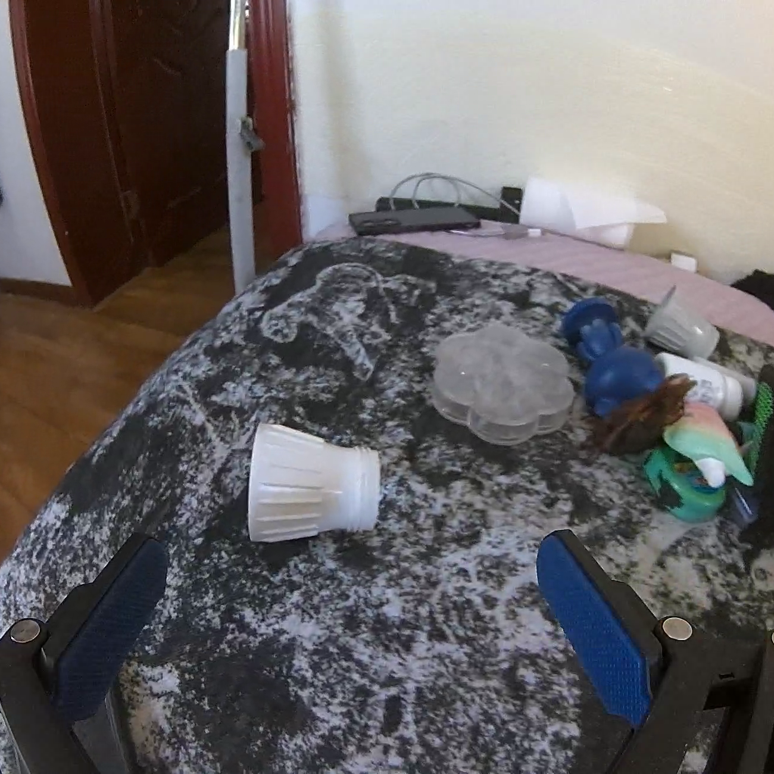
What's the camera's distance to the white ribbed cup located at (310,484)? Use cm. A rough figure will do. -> 19
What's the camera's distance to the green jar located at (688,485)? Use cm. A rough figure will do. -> 20
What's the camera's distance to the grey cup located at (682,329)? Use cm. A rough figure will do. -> 28
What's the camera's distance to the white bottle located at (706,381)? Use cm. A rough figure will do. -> 23
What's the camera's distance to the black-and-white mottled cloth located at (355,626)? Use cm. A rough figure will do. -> 18
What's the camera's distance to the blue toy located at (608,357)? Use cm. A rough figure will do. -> 26
